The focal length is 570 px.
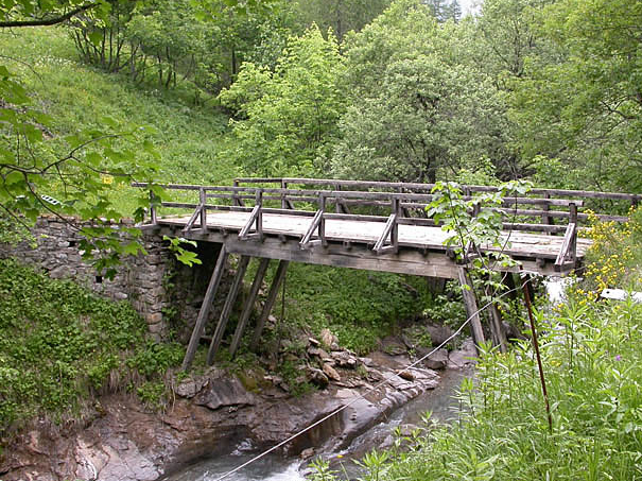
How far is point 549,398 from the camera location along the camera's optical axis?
355 cm

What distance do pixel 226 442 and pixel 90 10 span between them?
28.9 ft

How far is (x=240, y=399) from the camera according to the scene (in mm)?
12221

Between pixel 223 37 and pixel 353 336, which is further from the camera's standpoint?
pixel 223 37

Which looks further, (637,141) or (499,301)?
(637,141)

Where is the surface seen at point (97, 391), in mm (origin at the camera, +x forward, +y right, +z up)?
(10943, -4280, -2885)

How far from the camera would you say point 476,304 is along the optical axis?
8.79m

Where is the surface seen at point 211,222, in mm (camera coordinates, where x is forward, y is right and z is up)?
(13062, -2493, 410)

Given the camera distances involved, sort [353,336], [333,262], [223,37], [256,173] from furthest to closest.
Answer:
[223,37], [256,173], [353,336], [333,262]

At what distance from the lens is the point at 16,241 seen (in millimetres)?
11474

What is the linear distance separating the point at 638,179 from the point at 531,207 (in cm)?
298

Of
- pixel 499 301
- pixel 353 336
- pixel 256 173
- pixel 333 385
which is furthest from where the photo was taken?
pixel 256 173

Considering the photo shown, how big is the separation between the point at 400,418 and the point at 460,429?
339 inches

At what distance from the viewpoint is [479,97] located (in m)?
15.9

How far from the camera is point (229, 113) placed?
93.6 ft

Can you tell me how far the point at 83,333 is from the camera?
11.5m

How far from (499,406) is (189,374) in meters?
9.69

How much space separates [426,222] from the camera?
8.97 m

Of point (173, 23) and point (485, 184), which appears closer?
point (485, 184)

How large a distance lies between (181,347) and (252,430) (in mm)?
2674

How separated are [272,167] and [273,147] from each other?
70cm

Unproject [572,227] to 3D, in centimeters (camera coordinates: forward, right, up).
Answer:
(758, 340, 17)

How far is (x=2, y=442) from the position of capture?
363 inches
